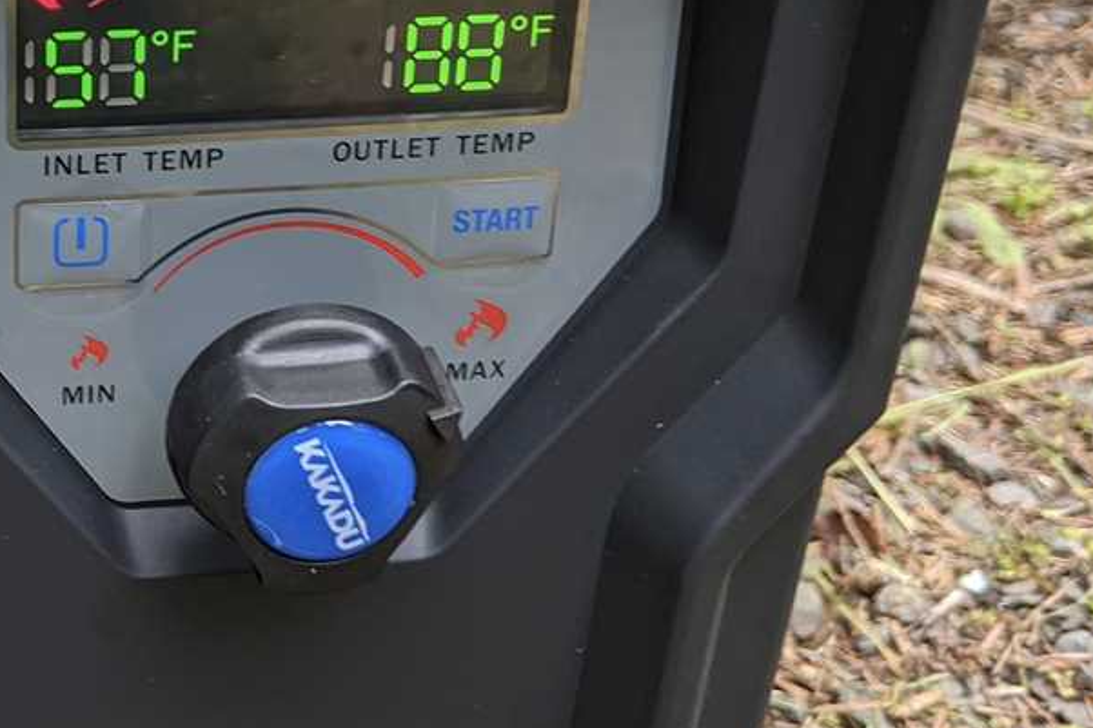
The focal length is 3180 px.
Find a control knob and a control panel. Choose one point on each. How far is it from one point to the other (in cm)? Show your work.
Control knob: at (315, 440), depth: about 44.7 cm
Control panel: at (284, 89), depth: about 45.8 cm
Difference in the image plane: about 4.9 cm
Depth difference = 45.8 - 44.7 = 1.1 cm
Straight-line distance = sqrt(difference in the image plane^2 + depth difference^2) = sqrt(4.9^2 + 1.1^2) = 5.0 cm
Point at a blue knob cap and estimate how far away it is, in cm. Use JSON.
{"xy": [331, 489], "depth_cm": 44.8}
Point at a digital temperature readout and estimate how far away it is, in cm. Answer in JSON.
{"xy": [298, 11], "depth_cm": 45.3}
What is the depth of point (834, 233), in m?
0.462
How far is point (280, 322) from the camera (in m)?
0.462
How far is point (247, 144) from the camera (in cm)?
46.1
